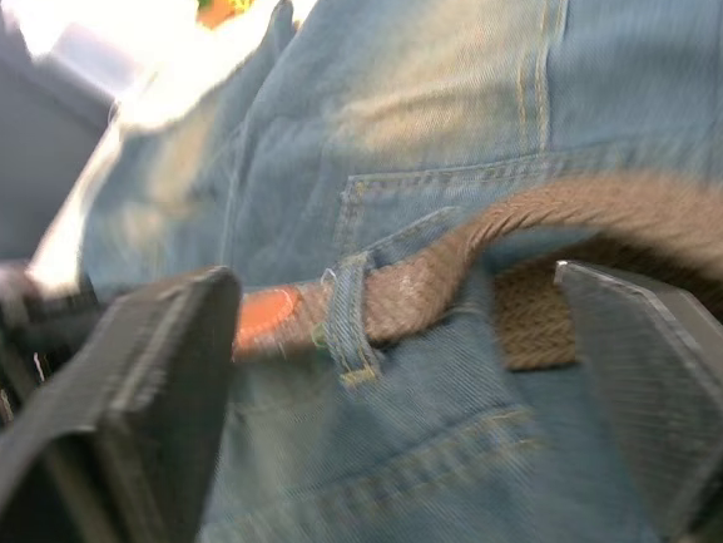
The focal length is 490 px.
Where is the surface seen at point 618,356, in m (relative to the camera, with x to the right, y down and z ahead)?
(0.044, 0.014, 0.082)

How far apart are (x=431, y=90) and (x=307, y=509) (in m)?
0.18

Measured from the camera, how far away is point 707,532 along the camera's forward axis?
0.211ft

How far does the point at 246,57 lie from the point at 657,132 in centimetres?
39.5

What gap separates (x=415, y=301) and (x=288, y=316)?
0.06 meters

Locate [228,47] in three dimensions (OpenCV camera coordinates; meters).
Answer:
(-0.139, -0.235, 0.507)

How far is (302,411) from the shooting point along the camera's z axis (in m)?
0.18

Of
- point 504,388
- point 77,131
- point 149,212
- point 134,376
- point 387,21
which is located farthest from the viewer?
point 77,131

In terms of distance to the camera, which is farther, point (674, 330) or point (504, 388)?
point (504, 388)

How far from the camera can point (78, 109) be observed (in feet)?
2.63

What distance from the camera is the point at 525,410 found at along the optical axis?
130 mm

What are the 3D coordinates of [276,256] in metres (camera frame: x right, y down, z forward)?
(-0.046, -0.008, 0.264)

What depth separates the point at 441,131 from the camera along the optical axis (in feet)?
0.69

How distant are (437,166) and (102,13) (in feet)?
1.55

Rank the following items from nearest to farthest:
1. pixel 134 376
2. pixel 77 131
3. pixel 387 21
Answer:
pixel 134 376 → pixel 387 21 → pixel 77 131

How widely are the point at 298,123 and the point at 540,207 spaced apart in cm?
20.6

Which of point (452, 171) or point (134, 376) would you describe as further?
point (452, 171)

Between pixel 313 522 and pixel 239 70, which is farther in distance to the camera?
pixel 239 70

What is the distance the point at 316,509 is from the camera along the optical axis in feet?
0.55

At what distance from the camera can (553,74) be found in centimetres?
17.7

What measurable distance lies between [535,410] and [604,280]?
0.187 ft

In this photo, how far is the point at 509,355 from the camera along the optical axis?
14.0cm

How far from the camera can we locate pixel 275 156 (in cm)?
30.5
